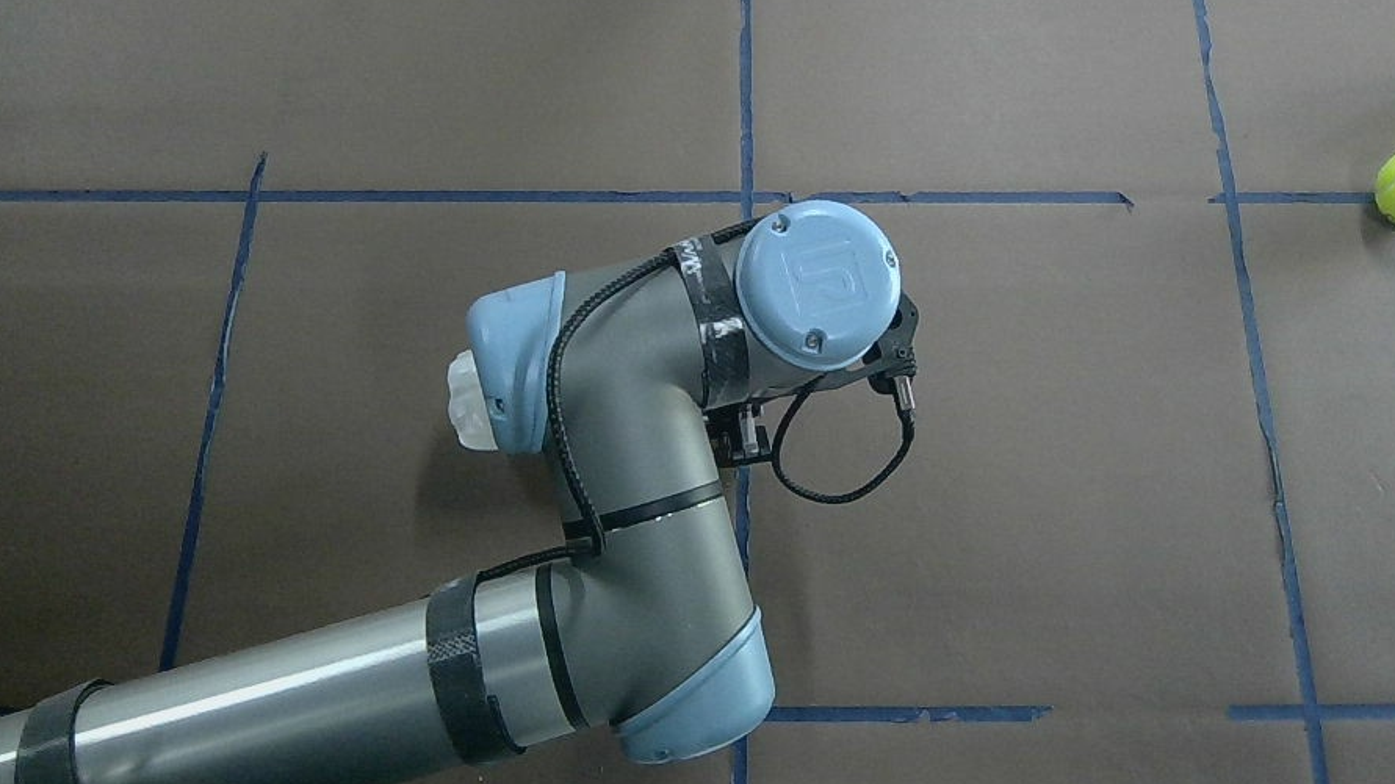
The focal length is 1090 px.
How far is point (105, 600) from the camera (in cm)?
77.9
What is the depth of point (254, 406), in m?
0.829
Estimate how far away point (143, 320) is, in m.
0.854
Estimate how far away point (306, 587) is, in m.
0.785
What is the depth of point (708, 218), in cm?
89.1
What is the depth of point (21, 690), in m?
0.756
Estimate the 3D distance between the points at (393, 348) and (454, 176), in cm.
15.2
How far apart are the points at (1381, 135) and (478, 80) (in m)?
0.767
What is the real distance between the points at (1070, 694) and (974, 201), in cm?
38.6
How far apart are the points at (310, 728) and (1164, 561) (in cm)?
58.5
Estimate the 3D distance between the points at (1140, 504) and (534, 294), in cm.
52.2
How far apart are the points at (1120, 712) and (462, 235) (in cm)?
61.2
